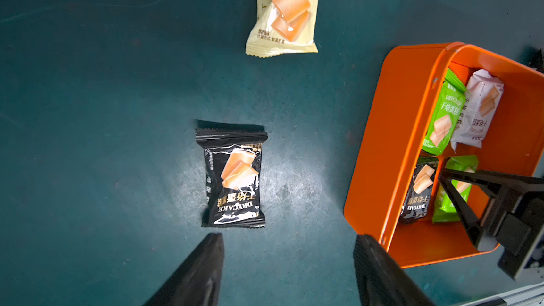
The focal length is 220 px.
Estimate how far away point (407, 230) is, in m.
0.246
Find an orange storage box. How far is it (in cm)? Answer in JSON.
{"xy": [422, 242], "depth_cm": 23.0}
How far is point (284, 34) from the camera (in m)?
0.147
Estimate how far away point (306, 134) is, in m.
0.192
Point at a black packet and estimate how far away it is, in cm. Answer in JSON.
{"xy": [232, 148], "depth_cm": 15.8}
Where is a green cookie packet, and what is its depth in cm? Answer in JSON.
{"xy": [452, 97], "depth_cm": 21.9}
